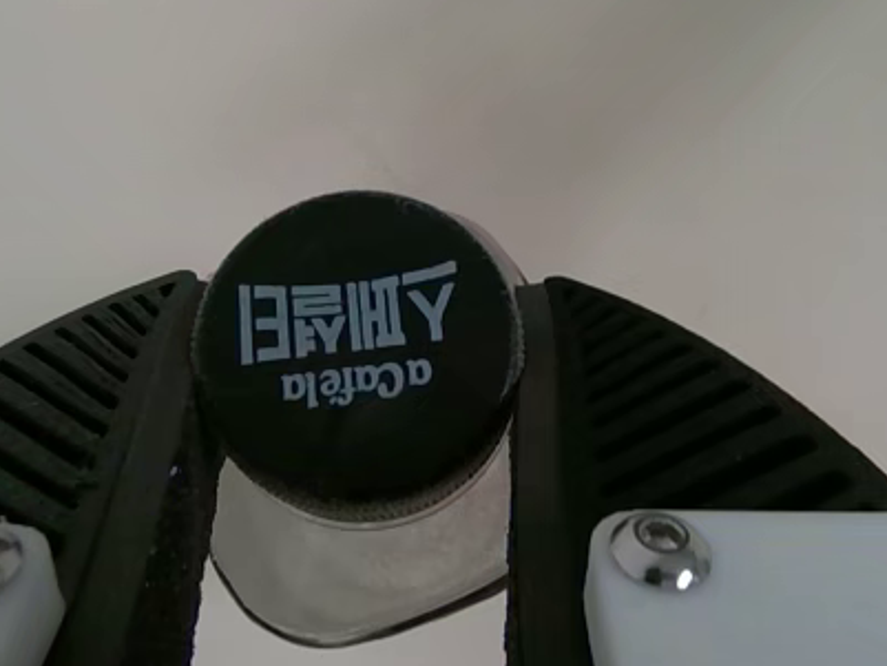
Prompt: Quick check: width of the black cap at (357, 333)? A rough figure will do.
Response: 4 centimeters.

